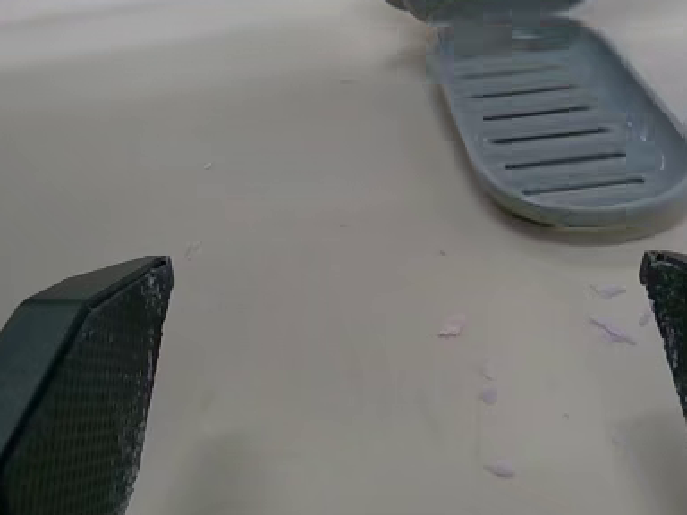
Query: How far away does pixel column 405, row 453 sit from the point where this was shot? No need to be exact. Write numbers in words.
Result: Thirteen centimetres.
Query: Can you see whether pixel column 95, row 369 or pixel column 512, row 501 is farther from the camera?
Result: Pixel column 512, row 501.
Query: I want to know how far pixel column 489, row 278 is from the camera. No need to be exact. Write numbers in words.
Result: Sixteen centimetres.
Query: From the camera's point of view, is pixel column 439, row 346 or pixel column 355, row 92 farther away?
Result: Pixel column 355, row 92.
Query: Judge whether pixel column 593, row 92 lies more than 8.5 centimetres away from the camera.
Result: Yes.
